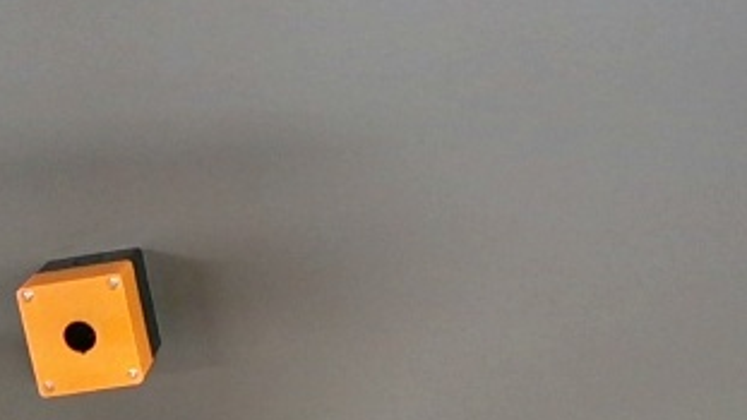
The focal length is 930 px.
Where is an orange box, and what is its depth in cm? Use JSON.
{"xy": [90, 318], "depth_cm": 61.5}
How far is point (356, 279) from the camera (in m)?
0.67
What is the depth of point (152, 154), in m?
0.66
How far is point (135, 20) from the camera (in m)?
0.65
